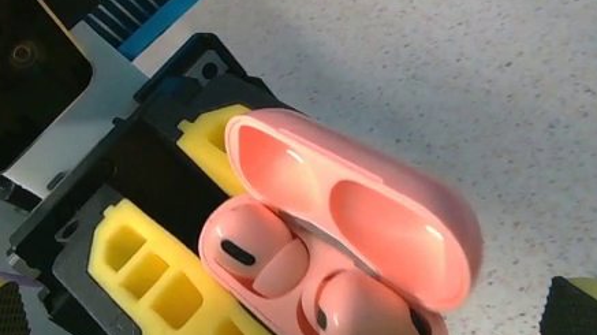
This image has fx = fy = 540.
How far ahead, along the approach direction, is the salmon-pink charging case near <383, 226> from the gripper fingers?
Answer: 7 millimeters
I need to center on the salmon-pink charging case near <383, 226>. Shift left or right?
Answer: right
